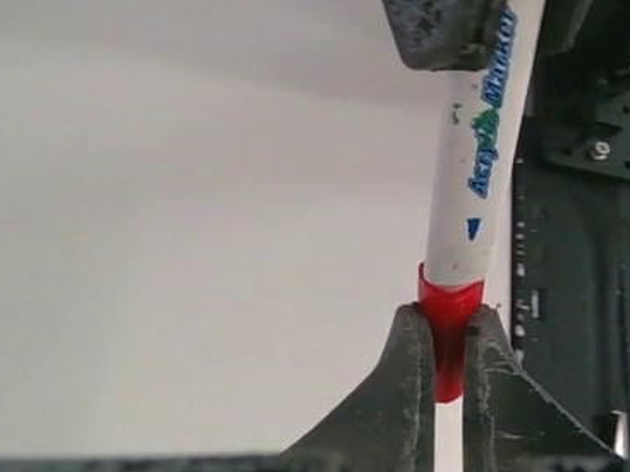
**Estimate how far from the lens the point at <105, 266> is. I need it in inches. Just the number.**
13.6

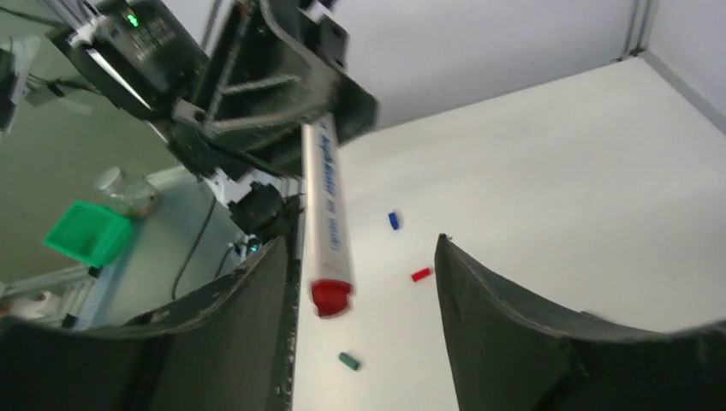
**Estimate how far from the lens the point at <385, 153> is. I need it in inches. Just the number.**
30.5

